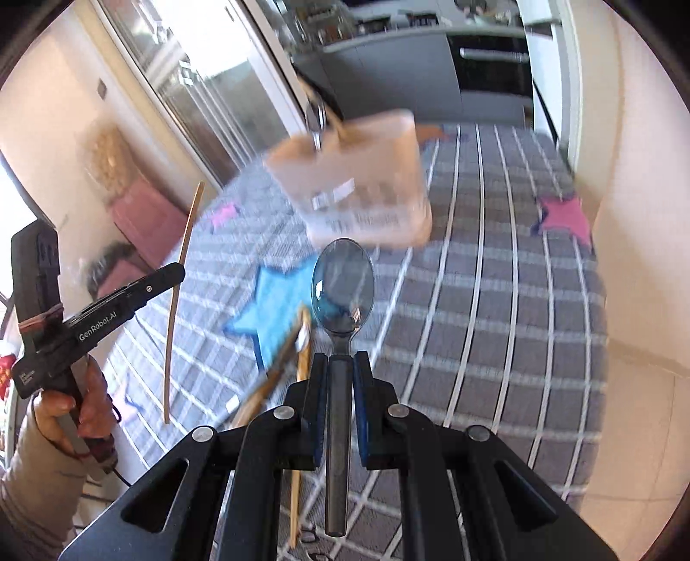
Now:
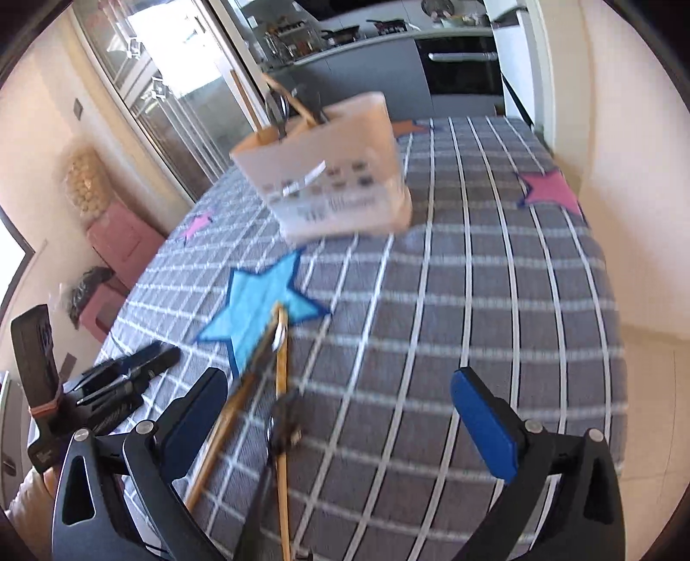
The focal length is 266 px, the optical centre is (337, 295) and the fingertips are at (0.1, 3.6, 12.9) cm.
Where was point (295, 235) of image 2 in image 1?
[321, 240]
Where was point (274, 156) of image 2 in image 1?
[306, 170]
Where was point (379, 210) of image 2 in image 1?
[401, 227]
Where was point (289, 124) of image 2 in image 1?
[322, 139]
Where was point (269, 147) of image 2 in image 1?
[302, 161]
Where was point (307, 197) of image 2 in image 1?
[335, 210]
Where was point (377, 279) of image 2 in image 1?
[394, 292]
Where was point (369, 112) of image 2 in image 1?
[399, 137]
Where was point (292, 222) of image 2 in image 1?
[319, 229]
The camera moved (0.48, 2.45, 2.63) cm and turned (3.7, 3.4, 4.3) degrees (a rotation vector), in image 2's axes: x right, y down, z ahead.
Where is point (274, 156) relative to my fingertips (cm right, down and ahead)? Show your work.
Match in image 1: (306, 170)
Lens distortion: too large to triangulate
Estimated depth ≈ 21.0 cm
Right of the camera ≈ -5.6 cm
Down from the camera ≈ -12.4 cm
Offset = (right, down, depth) - fingertips = (-5.6, -12.4, 21.0) - (0.1, 3.6, 12.9) = (-5.7, -16.0, 8.1) cm
Between the fingers? no
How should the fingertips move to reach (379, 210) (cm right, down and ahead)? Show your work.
Match in image 1: (401, 227)
Lens distortion: small
With the camera's turn undone = (401, 227) rotated by (-3.7, -3.4, -4.3) degrees = (379, 242)
Parallax in y = 242 - 210 = 32 px
Pixels from centre = 242 - 295 = -53 px
Depth = (focal length × move down - pixels from centre × move ahead) / parallax = (266 × 2.45 - (-53) × 2.63) / 32 = (651.7 - (-139.39)) / 32 = 791.09 / 32 = 24.7 cm
Right of the camera ≈ 4.1 cm
Down from the camera ≈ -8.2 cm
Offset = (right, down, depth) - fingertips = (4.1, -8.2, 24.7) - (0.1, 3.6, 12.9) = (4.0, -11.8, 11.8) cm
Between the fingers? no
